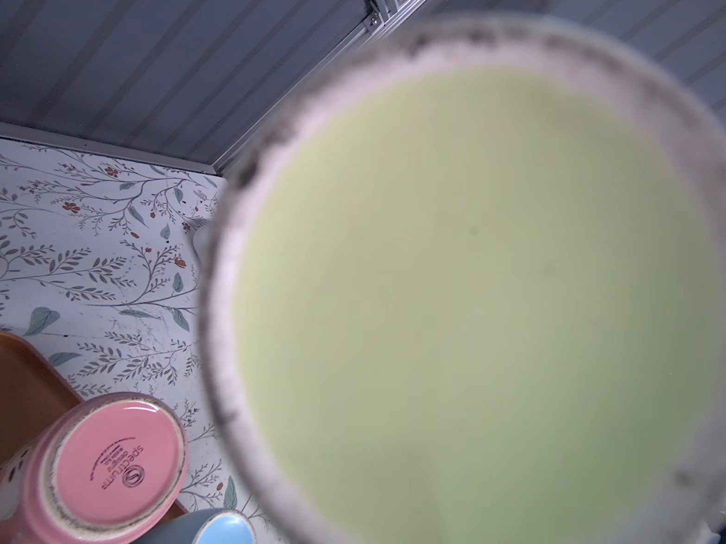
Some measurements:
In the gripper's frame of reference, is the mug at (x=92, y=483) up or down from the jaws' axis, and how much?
down 0.101 meters
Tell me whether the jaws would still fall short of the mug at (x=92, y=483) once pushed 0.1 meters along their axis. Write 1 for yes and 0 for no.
0
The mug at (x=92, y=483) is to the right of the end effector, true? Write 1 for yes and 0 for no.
0
